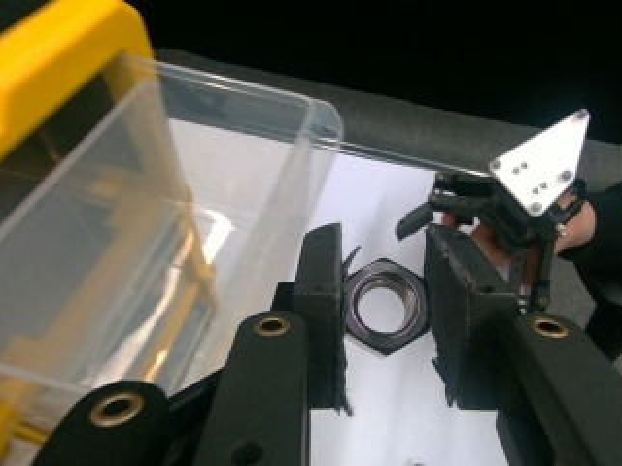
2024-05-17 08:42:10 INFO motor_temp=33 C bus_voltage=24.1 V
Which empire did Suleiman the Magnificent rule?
The Ottoman Empire
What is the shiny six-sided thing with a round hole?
It is a metal hex nut.
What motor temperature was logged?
33 C
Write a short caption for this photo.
A gripper's black jaws close in on a metal nut over a white surface.
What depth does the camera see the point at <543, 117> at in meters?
Around 1.37 m
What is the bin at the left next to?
The clear bin is next to a yellow frame on the left.
